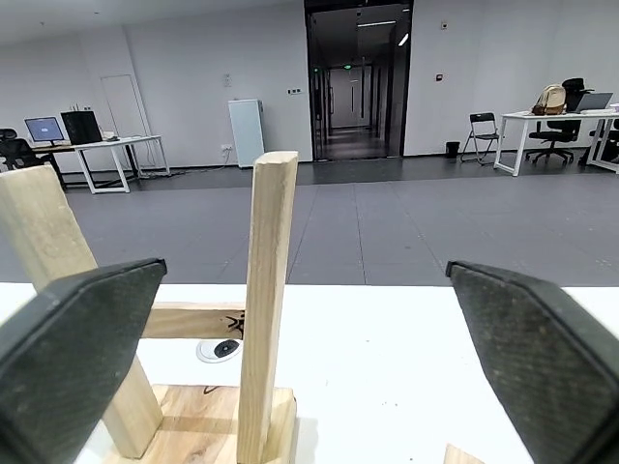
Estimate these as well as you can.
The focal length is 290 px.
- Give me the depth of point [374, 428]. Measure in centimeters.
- 25.1 cm.
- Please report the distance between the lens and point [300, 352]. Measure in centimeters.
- 33.7 cm.
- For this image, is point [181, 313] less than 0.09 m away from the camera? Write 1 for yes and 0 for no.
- 0
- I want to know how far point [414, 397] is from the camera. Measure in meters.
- 0.275 m.
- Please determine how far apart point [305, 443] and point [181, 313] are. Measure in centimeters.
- 14.7 cm.
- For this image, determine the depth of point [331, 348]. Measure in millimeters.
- 341 mm.
